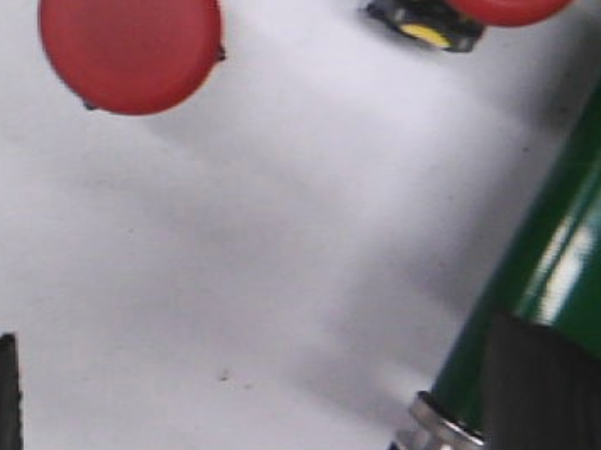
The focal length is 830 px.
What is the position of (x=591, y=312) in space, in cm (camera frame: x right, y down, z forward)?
(6.6, 2.0, 19.8)

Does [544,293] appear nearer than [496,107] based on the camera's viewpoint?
Yes

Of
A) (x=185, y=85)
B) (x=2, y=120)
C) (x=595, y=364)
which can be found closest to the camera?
(x=595, y=364)

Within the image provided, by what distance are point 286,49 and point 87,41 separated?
0.090 m

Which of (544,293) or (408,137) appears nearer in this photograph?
(544,293)

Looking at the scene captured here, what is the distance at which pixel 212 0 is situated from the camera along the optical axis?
175 millimetres

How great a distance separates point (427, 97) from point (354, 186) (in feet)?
0.116

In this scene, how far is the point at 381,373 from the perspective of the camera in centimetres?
26.9

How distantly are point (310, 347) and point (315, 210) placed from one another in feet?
0.143

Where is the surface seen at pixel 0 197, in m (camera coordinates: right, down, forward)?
(-0.090, -0.008, 0.247)

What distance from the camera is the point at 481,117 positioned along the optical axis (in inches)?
10.25

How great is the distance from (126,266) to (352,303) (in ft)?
0.235

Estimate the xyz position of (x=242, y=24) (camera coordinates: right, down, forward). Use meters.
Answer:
(-0.017, -0.060, 0.248)

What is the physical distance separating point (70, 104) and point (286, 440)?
12.5 centimetres

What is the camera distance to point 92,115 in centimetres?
24.7

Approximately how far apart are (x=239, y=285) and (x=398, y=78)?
0.080m

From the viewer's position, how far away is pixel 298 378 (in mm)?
266

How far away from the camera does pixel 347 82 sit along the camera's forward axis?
254 millimetres

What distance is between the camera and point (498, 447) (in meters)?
0.120

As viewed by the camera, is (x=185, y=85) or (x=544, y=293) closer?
(x=185, y=85)

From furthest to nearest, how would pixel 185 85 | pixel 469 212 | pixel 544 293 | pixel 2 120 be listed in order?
pixel 469 212
pixel 2 120
pixel 544 293
pixel 185 85

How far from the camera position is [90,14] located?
17.0cm

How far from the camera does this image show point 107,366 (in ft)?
0.845
